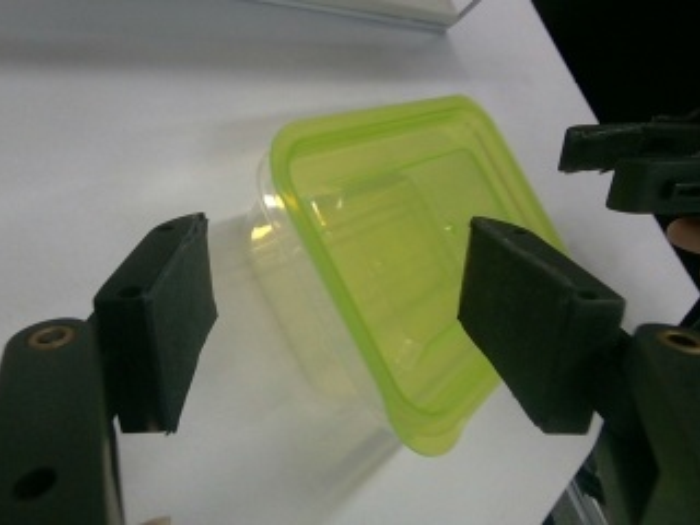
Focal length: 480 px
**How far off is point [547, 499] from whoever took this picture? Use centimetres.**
24.8 cm.

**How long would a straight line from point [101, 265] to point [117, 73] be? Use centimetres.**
8.1 cm.

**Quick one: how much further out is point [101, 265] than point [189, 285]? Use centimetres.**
5.3 cm.

